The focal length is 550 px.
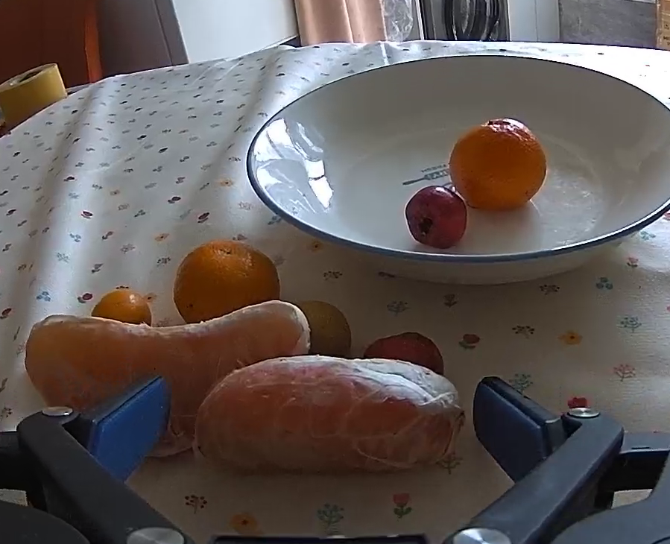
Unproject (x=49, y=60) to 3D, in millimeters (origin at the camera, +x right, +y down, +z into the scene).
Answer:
(-610, -448, 1014)

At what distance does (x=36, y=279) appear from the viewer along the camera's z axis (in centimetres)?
25.2

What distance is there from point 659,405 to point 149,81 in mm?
555

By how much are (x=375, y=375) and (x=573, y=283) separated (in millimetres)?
106

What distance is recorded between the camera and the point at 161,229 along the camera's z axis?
28.7 cm

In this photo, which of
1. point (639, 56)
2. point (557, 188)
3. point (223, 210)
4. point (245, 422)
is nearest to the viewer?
point (245, 422)

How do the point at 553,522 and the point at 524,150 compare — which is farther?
the point at 524,150

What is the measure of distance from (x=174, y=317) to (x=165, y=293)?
0.068ft

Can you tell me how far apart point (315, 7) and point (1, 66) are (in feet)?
2.47

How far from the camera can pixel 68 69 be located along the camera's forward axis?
0.99 metres

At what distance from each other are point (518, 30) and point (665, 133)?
7.012ft

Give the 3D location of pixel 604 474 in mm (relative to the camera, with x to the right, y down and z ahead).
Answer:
(44, 33, 79)

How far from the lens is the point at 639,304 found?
0.19m

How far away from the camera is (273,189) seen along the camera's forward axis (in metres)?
0.23

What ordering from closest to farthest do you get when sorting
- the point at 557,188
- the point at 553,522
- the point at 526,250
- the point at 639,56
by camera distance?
the point at 553,522 < the point at 526,250 < the point at 557,188 < the point at 639,56

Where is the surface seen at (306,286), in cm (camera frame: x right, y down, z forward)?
(-1.2, 0.6, 22.8)

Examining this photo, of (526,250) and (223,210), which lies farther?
(223,210)

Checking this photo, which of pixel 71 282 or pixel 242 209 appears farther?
pixel 242 209

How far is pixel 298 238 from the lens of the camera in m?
0.26

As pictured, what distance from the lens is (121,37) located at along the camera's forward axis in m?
1.05

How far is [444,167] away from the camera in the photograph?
0.28 m

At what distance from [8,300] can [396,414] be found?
0.22 meters

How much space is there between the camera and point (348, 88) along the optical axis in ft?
1.02
